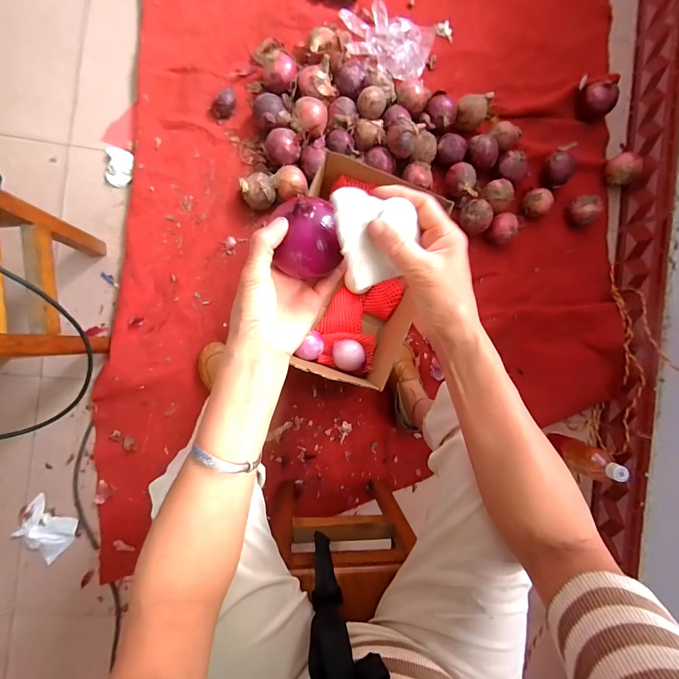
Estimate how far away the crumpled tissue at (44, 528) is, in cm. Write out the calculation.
Endpoints: (23, 509), (71, 545)
Actual size ≈ 12.3 cm
Size in pixels = √((71 - 23)² + (545 - 509)²) = 60 px
Focal length ≈ 330 px
Distance from the camera = focal length · actual size / size in pixels = 330 · 12.3 / 60 = 67.7 cm
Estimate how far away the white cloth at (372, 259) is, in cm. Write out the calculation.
Endpoints: (358, 188), (358, 294)
Actual size ≈ 8.6 cm
Size in pixels = 294 - 188 = 106 px
Distance from the camera = focal length · actual size / size in pixels = 330 · 8.6 / 106 = 26.8 cm
